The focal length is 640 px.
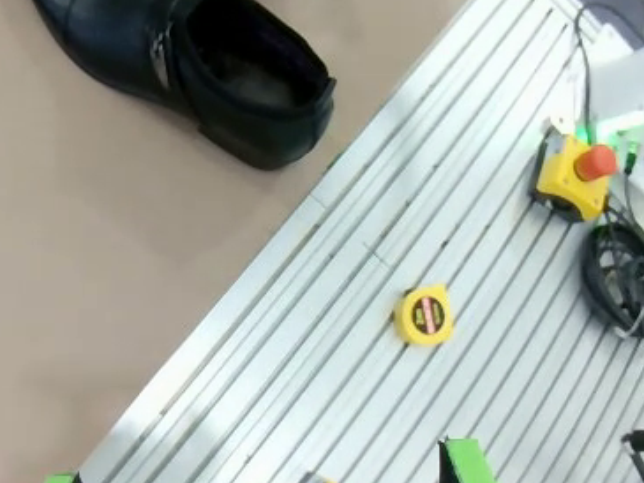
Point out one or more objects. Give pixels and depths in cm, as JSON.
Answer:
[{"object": "tape measure", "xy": [424, 316], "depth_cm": 64.9}]

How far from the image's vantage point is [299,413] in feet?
1.986

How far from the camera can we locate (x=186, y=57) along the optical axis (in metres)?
0.403

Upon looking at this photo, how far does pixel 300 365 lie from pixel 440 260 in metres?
0.195

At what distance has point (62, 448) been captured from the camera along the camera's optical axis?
0.397 meters

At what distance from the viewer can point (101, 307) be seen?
0.425 meters

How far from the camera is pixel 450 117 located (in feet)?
2.394

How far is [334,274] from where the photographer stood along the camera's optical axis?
2.114 feet

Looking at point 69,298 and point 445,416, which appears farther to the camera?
point 445,416

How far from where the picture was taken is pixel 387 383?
64.4 centimetres

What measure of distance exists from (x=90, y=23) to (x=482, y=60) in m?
0.503

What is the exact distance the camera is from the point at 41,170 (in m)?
0.428

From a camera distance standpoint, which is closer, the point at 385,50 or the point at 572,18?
the point at 385,50

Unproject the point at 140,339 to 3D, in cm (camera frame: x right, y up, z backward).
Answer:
(-12.6, -6.8, -43.1)

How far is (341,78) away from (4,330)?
0.332 metres

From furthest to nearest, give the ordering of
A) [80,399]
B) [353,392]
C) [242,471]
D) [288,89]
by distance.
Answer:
1. [353,392]
2. [242,471]
3. [288,89]
4. [80,399]

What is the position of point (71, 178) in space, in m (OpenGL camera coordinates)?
(-0.178, 0.047, -0.435)

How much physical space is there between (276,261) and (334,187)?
0.332ft
